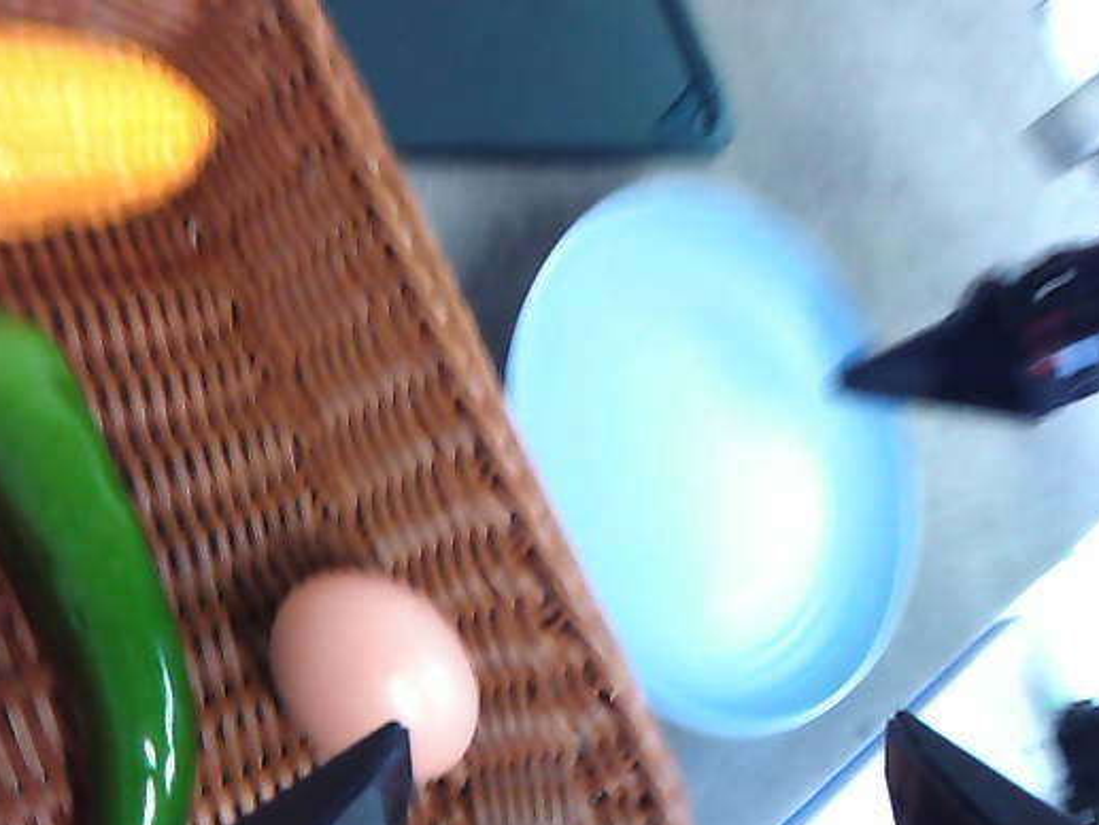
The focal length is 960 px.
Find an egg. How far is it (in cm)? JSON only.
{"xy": [375, 670], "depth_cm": 23.1}
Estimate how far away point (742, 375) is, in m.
0.429
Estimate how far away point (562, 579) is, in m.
0.261
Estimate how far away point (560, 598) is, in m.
0.262
